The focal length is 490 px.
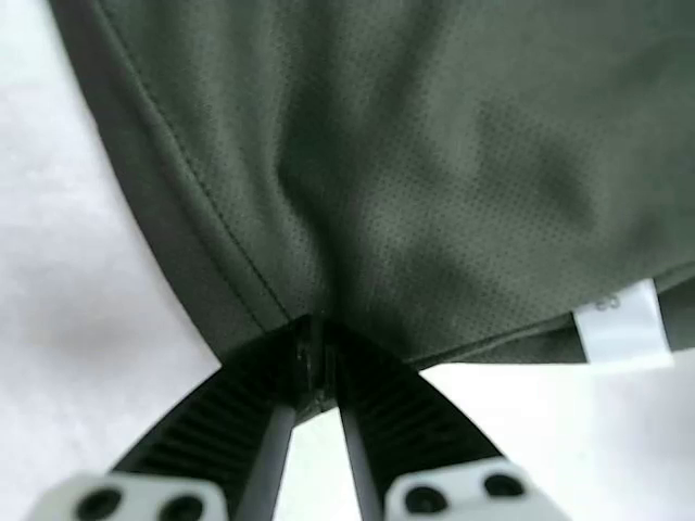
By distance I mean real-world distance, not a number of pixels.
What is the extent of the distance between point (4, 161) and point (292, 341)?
0.09m

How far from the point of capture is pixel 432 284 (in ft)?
0.44

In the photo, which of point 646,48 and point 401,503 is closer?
point 401,503

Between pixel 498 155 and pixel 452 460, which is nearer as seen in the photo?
pixel 452 460

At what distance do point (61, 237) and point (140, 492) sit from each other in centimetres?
8.9

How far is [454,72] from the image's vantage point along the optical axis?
0.401 feet

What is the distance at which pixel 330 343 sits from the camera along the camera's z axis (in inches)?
4.80

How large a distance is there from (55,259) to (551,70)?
0.14 m

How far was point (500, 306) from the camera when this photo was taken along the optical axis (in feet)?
0.43

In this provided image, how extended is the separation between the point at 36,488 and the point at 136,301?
0.07 meters

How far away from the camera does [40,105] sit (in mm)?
127

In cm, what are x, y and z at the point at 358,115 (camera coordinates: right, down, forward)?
(0.3, -3.7, 12.6)

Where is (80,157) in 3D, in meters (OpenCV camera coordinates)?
(-0.071, -0.027, 0.131)

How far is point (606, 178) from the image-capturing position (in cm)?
12.9

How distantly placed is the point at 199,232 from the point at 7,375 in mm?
72

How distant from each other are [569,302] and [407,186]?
0.05m

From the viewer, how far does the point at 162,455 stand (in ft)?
0.27

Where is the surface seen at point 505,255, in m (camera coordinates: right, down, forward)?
(0.042, -0.001, 0.130)

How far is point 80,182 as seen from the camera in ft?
0.43

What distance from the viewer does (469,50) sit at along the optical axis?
0.401 feet
